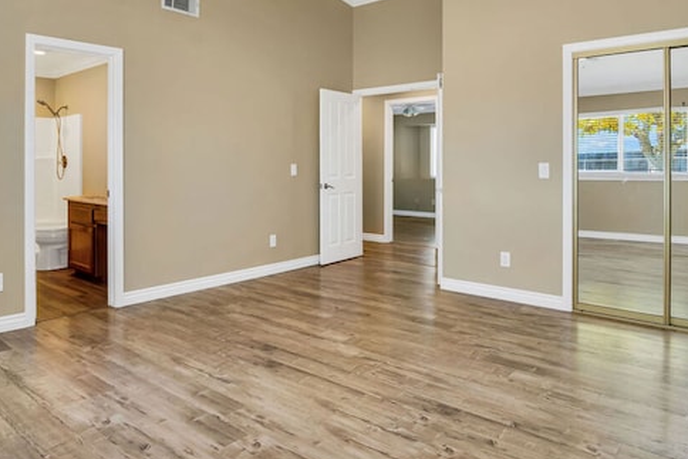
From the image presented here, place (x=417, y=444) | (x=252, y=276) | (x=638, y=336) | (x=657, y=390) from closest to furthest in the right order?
(x=417, y=444) < (x=657, y=390) < (x=638, y=336) < (x=252, y=276)

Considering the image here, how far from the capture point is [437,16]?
19.3 ft

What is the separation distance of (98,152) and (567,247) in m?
5.46

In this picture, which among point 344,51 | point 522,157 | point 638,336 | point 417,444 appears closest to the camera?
point 417,444

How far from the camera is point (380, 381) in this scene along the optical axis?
2942 mm

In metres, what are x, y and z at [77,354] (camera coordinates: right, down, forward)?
(-1.74, 0.81, 3.25)

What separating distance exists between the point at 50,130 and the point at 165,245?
3537 millimetres

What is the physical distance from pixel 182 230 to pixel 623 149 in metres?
3.85

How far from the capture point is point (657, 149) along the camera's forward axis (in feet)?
13.4

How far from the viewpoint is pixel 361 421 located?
8.13ft

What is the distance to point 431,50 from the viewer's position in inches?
236

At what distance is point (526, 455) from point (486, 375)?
2.78ft

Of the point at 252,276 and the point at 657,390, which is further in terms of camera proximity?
the point at 252,276

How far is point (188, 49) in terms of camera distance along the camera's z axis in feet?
15.4

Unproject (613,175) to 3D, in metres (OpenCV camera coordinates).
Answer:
(2.16, -0.44, 4.27)

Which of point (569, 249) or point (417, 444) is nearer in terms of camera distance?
point (417, 444)

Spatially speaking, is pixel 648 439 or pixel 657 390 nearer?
pixel 648 439

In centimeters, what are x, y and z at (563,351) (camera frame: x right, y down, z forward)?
(143, 80, 349)

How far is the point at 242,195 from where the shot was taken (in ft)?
17.5

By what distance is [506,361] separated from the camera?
3.29 metres

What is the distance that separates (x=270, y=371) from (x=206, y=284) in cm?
220

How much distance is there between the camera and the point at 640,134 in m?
4.16

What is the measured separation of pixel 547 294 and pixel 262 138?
3222 millimetres
